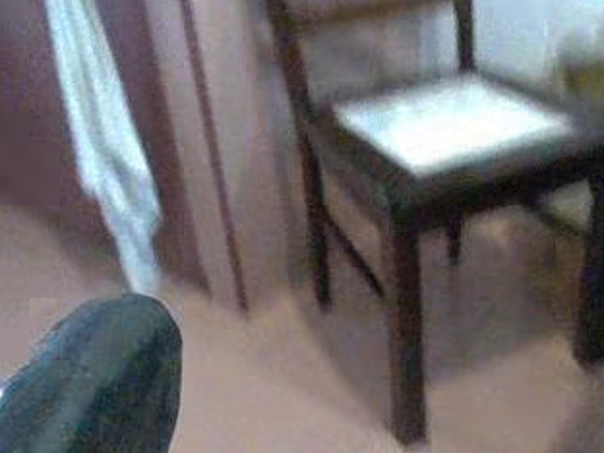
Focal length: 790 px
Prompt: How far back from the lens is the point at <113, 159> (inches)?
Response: Approximately 54.4 in

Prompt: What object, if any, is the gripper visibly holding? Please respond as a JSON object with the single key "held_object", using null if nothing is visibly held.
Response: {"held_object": null}

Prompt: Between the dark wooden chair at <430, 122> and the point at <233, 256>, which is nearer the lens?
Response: The dark wooden chair at <430, 122>

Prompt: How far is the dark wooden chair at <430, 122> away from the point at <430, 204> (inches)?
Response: Approximately 8.1 in

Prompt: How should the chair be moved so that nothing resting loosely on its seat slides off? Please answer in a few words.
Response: Slowly, keeping the seat level.

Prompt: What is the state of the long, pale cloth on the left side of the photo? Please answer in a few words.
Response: Hanging down, gathered into folds.

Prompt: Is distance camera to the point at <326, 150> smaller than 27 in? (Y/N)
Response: N

